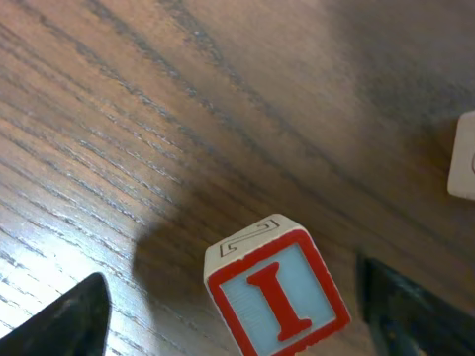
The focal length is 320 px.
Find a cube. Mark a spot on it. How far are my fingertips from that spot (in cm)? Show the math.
Where the fingertips would meet: pixel (225, 294), depth: about 9.5 cm
Cube: pixel (271, 287), depth: about 8.1 cm
Ahead = object depth - fingertip depth = 8.1 - 9.5 = -1.4 cm
Right of the fingertips: about 1.2 cm
Down from the fingertips: about -0.7 cm
Total distance = sqrt(ahead^2 + right^2 + down^2) = sqrt((-1.4)^2 + 1.2^2 + (-0.7)^2) = 2.0 cm
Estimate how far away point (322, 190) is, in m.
0.112
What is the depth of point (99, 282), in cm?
9.0
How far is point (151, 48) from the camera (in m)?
0.109
